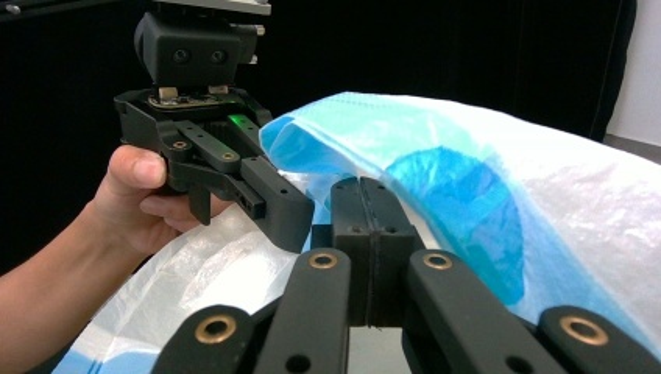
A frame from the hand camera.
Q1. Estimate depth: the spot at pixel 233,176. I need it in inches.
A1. 5.4 inches

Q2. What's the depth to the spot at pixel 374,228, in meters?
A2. 0.078 meters

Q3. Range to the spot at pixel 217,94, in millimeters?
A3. 183 millimeters

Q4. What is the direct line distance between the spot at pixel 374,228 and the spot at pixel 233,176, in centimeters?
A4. 7.9 centimeters

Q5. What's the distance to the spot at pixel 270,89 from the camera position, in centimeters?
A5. 123.4 centimeters

